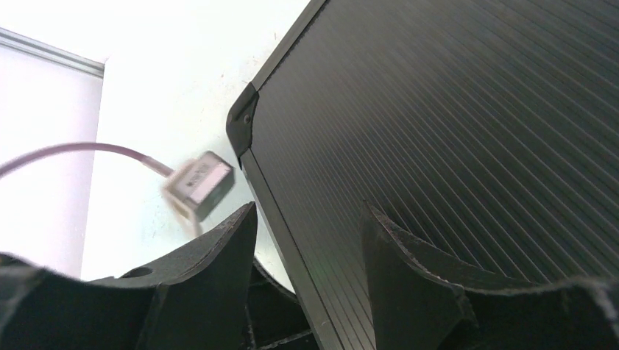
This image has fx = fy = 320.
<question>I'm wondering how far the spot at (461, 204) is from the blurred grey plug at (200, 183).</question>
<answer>roughly 16.7 centimetres</answer>
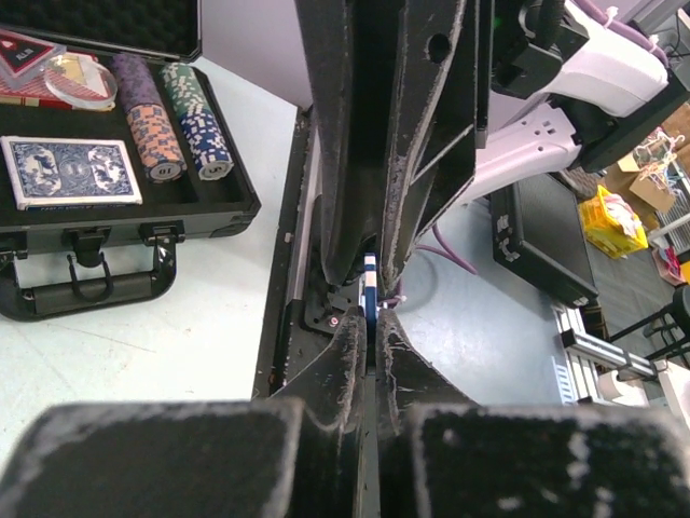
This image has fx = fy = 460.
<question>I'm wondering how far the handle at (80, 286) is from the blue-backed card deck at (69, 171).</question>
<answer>roughly 9.7 centimetres</answer>
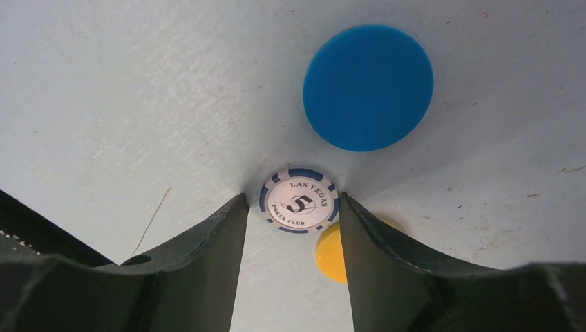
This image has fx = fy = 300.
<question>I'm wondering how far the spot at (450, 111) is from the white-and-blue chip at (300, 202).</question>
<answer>roughly 7.8 centimetres</answer>
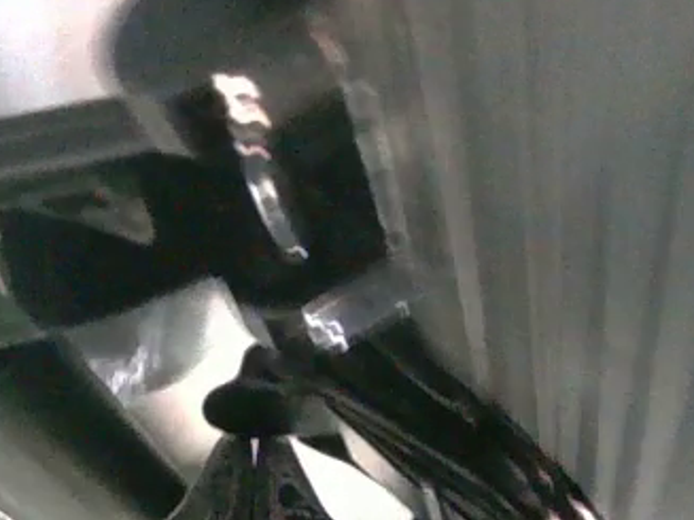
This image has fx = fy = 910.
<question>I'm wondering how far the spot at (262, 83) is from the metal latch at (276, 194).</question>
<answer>roughly 1.2 centimetres</answer>
